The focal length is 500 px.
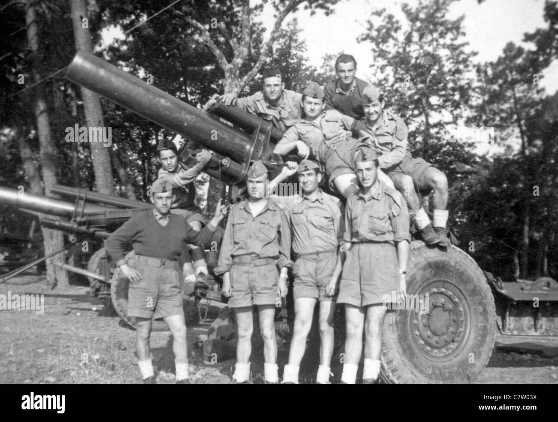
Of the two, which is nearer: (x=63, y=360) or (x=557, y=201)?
(x=63, y=360)

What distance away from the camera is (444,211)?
14.8 feet

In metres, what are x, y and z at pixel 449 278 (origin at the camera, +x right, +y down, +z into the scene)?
(1.47, 0.59, 4.36)

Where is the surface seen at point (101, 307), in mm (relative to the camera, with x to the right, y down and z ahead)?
(-3130, 1707, 8914)

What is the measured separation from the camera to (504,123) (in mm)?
10938

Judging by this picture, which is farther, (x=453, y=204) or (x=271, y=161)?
(x=453, y=204)

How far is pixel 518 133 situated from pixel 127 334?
341 inches

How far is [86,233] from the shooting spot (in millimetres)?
7293

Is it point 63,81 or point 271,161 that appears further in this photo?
point 63,81

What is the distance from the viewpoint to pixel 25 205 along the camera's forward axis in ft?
22.9

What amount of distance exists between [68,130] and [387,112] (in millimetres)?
9658

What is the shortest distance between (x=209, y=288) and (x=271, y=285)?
1.25 meters

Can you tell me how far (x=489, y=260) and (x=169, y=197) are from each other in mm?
8605

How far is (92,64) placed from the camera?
422 cm

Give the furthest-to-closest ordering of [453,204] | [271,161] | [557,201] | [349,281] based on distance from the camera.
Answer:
[453,204], [557,201], [271,161], [349,281]

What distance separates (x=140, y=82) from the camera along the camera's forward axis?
443cm

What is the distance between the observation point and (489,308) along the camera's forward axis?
4457mm

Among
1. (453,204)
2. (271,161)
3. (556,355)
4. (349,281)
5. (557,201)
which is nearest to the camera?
(349,281)

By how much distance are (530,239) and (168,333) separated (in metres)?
6.84

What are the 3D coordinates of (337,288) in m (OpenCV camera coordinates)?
(0.46, 0.62, 4.01)

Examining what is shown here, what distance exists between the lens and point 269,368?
3.87 meters

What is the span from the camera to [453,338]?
431cm
